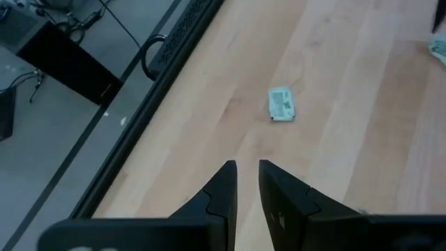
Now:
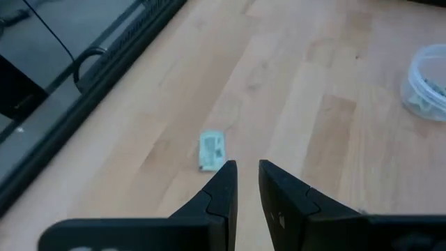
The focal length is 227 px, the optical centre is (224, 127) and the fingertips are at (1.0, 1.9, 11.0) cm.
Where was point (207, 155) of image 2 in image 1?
[276, 107]
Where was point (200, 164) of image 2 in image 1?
[271, 115]
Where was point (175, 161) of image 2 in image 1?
[248, 114]
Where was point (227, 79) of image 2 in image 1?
[290, 38]
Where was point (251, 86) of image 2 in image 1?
[314, 42]
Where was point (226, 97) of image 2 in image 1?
[289, 55]
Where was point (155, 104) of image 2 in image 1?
[224, 69]
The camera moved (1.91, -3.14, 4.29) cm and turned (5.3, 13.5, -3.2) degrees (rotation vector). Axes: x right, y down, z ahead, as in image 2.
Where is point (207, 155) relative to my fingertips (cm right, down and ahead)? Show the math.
In image 1: (276, 107)
Lens distortion: small
With the camera's turn undone = (276, 107) rotated by (-5.3, -13.5, 3.2) degrees = (222, 130)
Parallax in y = 130 − 155 = -25 px
Pixels from centre = 130 − 127 = 3 px
Depth = (focal length × move down − pixels from centre × move ahead) / parallax = (227 × (-3.14) − 3 × 4.29) / (-25) = (-712.78 − 12.87) / (-25) = -725.65 / (-25) = 29.0 cm
Right of the camera = (x − centre x) × depth / focal length = (207 − 224) × 29.0 / 227 = -2.2 cm
Down from the camera = (y − centre y) × depth / focal length = (155 − 127) × 29.0 / 227 = 3.6 cm
From the fingertips = (right, down, depth) − fingertips = (-2.2, 3.6, 29.0) − (1.0, 1.9, 11.0) = (-3.2, 1.7, 18.0) cm
Is that point where the fingertips would close? no
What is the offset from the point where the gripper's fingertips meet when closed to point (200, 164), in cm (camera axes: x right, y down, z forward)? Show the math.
In image 1: (271, 115)
Lens distortion: small
With the camera's turn undone = (271, 115) rotated by (-5.3, -13.5, 3.2) degrees = (217, 137)
Parallax in y = 137 − 164 = -27 px
Pixels from centre = 137 − 127 = 10 px
Depth = (focal length × move down − pixels from centre × move ahead) / parallax = (227 × (-3.14) − 10 × 4.29) / (-27) = (-712.78 − 42.9) / (-27) = -755.68 / (-27) = 28.0 cm
Right of the camera = (x − centre x) × depth / focal length = (200 − 224) × 28.0 / 227 = -3.0 cm
Down from the camera = (y − centre y) × depth / focal length = (164 − 127) × 28.0 / 227 = 4.6 cm
From the fingertips = (right, down, depth) − fingertips = (-3.0, 4.6, 28.0) − (1.0, 1.9, 11.0) = (-4.0, 2.7, 17.0) cm
Is that point where the fingertips would close? no
